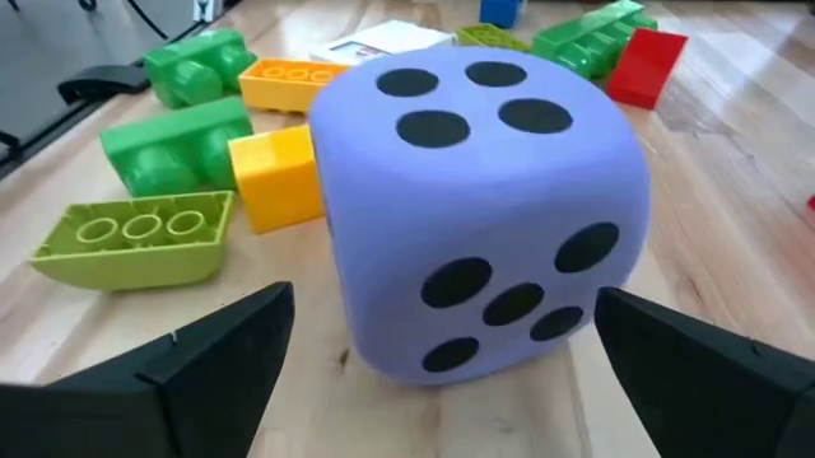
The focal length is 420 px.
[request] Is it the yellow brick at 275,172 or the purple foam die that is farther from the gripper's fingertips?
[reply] The yellow brick.
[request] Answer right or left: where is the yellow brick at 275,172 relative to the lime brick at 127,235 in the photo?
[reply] Right.
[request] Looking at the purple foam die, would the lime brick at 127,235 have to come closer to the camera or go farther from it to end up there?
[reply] Closer.
